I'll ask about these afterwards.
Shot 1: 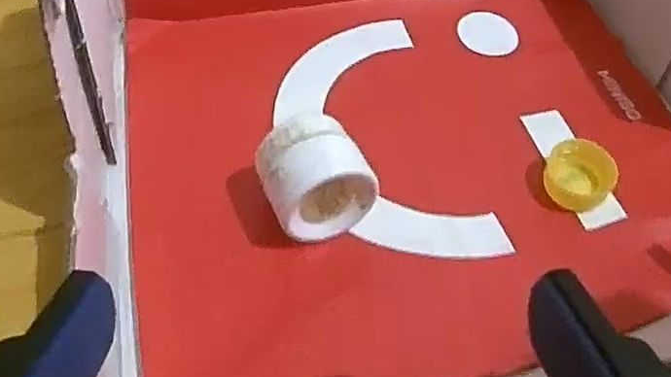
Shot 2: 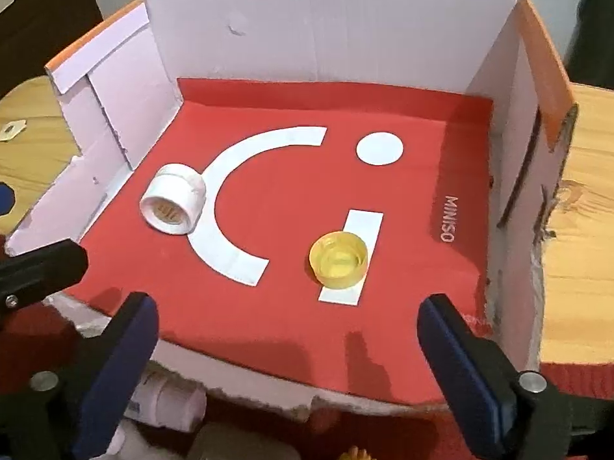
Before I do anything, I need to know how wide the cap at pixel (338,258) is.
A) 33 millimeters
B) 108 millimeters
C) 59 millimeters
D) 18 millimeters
A

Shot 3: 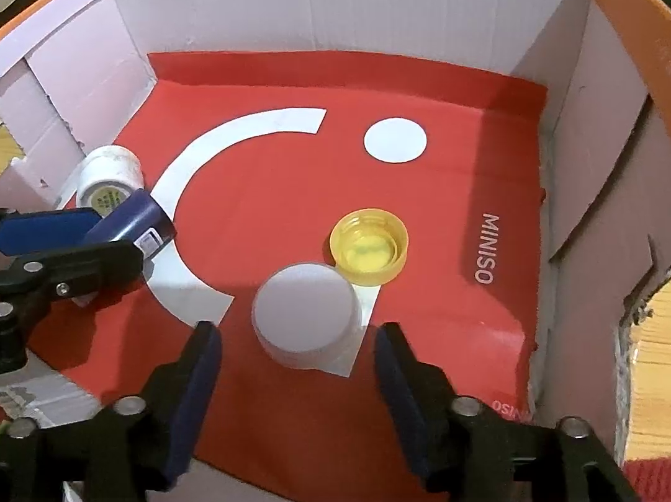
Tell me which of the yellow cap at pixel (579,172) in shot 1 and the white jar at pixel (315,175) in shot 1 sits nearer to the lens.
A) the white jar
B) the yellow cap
A

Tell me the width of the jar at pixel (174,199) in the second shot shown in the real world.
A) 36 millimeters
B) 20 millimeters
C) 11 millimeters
A

